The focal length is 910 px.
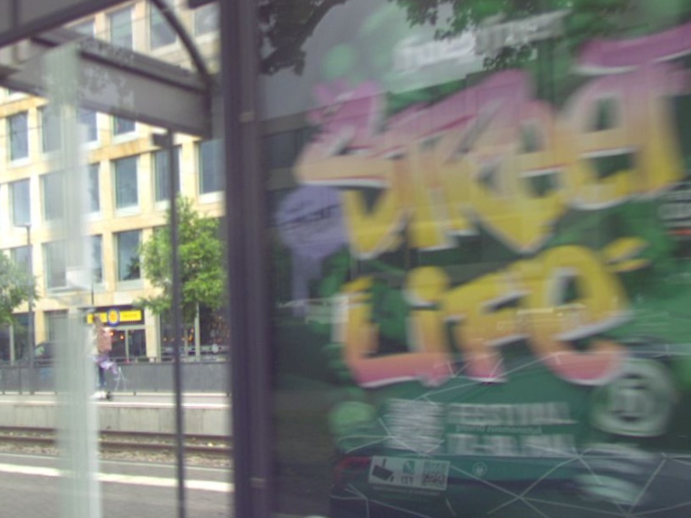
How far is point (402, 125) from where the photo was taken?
7.95ft

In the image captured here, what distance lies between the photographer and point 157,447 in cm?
1454

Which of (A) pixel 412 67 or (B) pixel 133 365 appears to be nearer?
(A) pixel 412 67

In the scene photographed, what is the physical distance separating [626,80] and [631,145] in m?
0.13

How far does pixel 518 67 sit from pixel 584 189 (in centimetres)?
31

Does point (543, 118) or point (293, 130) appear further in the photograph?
point (293, 130)

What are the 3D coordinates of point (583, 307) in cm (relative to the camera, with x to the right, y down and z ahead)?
(51, 11, 220)

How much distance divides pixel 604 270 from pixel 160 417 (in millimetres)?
14667

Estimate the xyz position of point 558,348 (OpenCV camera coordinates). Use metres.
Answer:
(0.46, 0.20, 2.19)

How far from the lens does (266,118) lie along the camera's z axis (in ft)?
8.41

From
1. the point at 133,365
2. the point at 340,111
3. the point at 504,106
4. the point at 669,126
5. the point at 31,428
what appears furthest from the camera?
the point at 133,365

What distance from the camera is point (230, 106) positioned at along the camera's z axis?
2.61 meters

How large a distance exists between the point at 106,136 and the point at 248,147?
0.63m

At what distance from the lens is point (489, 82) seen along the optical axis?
2.32 m

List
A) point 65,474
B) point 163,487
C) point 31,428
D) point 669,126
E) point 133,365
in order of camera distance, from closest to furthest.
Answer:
point 669,126 → point 163,487 → point 65,474 → point 31,428 → point 133,365

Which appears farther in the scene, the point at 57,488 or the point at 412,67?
the point at 57,488

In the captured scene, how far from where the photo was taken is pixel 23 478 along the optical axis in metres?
7.35

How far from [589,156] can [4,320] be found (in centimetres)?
4235

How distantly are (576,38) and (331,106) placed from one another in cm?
59

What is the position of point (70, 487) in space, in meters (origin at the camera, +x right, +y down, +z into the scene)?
(-2.18, 1.77, 6.91)

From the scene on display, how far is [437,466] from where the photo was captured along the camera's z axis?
4493mm

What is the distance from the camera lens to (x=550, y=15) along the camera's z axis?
2243 mm

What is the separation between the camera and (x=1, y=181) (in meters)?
50.3
